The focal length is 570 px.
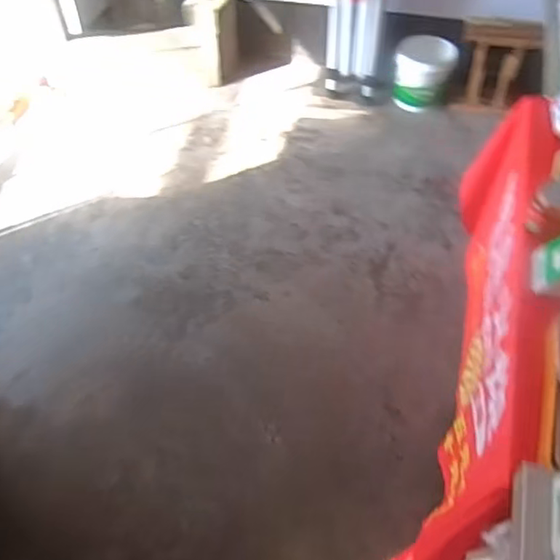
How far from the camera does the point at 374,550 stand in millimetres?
1632

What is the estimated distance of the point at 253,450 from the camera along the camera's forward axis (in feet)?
6.064

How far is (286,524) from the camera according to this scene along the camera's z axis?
66.65 inches

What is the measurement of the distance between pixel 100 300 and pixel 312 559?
1271 mm

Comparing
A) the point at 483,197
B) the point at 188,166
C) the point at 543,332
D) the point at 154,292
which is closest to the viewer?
the point at 543,332

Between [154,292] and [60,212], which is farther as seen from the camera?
[60,212]

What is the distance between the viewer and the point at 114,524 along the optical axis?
1672 millimetres

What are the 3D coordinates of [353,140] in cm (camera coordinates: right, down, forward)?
(35.3, -68.0, 284.4)

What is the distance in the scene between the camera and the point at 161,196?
268.3cm

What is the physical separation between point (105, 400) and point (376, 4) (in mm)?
2070

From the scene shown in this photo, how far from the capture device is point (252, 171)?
2.704 meters

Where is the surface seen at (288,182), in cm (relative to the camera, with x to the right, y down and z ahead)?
(2.9, -44.3, 262.6)

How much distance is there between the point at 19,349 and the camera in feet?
6.986

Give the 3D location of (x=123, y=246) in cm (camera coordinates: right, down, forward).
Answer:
(-69.2, -14.3, 245.7)

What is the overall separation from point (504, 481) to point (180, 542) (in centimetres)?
103.8

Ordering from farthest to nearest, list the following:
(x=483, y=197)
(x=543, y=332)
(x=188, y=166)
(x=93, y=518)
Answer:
(x=188, y=166) > (x=483, y=197) > (x=93, y=518) > (x=543, y=332)

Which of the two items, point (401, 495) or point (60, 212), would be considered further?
point (60, 212)

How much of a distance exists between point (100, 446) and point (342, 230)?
1.292m

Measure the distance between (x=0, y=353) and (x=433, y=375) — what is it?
1600mm

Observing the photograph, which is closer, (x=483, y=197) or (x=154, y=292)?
(x=483, y=197)

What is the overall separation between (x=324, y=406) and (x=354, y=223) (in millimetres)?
889

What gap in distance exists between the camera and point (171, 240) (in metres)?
2.457

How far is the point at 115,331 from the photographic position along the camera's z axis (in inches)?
84.33
